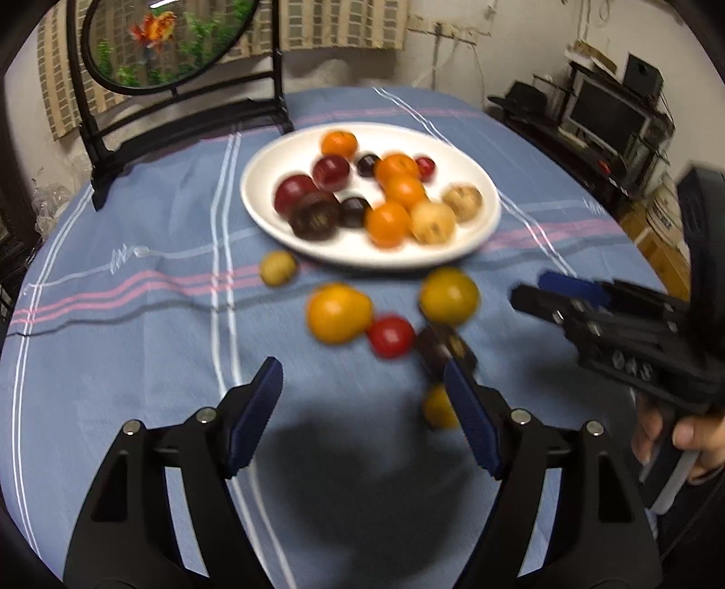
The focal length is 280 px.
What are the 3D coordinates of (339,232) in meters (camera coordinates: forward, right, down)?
(0.233, -0.019, -0.047)

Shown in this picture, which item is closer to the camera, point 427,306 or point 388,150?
point 427,306

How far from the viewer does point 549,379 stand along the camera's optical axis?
0.536 ft

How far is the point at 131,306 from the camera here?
17.5 cm

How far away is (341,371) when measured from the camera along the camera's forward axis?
6.63 inches

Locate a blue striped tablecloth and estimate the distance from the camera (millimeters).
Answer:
(135, 362), 151 millimeters

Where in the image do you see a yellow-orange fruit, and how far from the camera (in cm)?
(339, 312), 16.0 cm

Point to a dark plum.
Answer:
(442, 349)

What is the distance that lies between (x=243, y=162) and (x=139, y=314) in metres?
0.24

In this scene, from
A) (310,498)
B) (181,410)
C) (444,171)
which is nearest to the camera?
(310,498)

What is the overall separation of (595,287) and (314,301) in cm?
18.8

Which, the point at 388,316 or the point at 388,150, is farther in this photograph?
the point at 388,150

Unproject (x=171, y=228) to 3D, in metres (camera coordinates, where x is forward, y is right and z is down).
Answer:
(0.239, -0.201, -0.063)

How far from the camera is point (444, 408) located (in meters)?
0.14

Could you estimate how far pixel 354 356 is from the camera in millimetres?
175

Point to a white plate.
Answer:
(480, 226)

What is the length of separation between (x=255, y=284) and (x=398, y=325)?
11.4 centimetres

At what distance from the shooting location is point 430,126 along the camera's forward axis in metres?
0.39

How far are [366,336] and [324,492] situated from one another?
10.3 centimetres

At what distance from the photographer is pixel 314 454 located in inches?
5.33

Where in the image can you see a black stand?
[172, 41]

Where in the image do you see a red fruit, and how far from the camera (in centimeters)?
[390,336], 16.1 centimeters

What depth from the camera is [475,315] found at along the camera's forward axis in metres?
0.20
